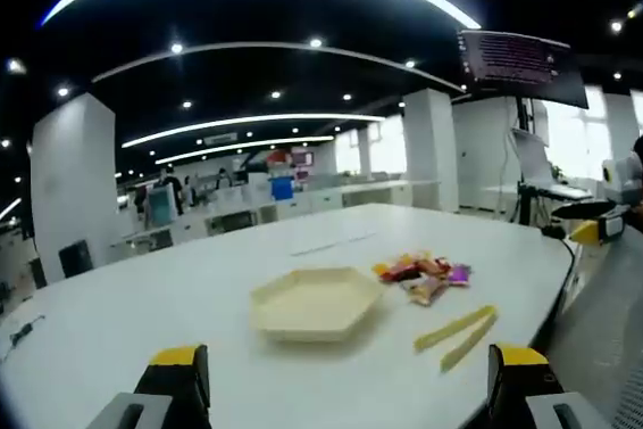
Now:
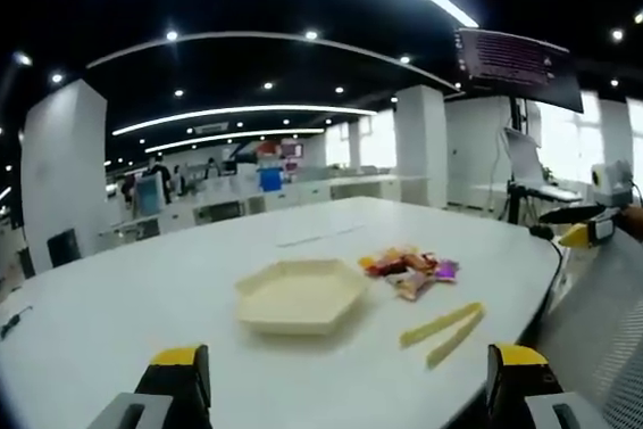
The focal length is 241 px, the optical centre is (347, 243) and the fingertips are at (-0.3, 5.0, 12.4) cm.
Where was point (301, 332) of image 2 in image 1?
[316, 340]
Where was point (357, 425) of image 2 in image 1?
out of view
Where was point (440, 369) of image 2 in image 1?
[453, 373]
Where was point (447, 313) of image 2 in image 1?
[460, 317]
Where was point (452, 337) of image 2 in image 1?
[466, 340]
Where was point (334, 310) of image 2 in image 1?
[348, 317]
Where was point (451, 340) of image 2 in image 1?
[465, 344]
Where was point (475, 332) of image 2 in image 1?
[488, 335]
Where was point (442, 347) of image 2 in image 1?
[456, 350]
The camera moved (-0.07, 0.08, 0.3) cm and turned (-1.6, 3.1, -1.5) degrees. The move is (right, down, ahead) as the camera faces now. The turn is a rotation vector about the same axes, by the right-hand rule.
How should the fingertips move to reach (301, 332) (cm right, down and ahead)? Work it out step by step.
In image 1: (316, 340)
Lens distortion: small
With the camera's turn undone = (316, 340) rotated by (1.6, -3.1, 1.5) degrees = (301, 332)
Parallax in x = 301 - 301 = 0 px, too small to triangulate
Depth by eye ≈ 27.4 cm
Right of the camera ≈ -5.6 cm
Down from the camera ≈ 10.8 cm
From the fingertips = (right, down, depth) - fingertips = (-5.6, 10.8, 27.4) - (-0.3, 5.0, 12.4) = (-5.3, 5.8, 15.0) cm
Is that point where the fingertips would close? no
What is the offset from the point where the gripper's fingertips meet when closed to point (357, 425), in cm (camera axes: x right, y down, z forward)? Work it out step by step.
In image 1: out of view, so can't triangulate
Depth by eye ≈ 16.2 cm
Right of the camera ≈ 0.8 cm
Down from the camera ≈ 15.4 cm
From the fingertips = (right, down, depth) - fingertips = (0.8, 15.4, 16.2) - (-0.3, 5.0, 12.4) = (1.1, 10.4, 3.8) cm
Is that point where the fingertips would close? no
